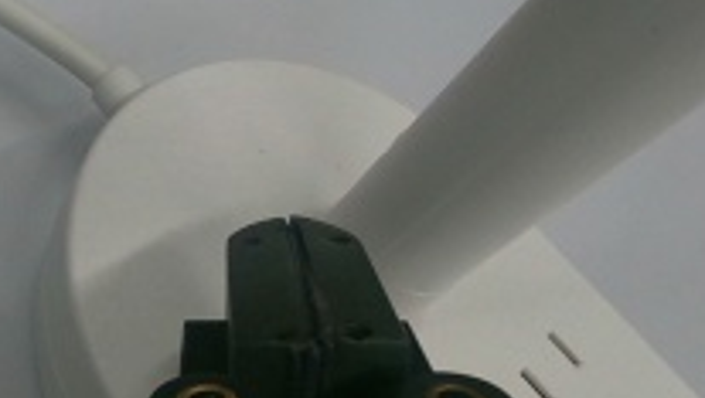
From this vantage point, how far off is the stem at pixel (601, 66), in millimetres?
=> 85
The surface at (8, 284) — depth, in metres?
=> 0.13
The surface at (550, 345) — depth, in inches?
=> 6
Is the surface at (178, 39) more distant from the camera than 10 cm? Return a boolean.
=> true
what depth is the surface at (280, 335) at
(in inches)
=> 3
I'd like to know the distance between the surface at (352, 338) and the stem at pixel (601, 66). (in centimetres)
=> 4
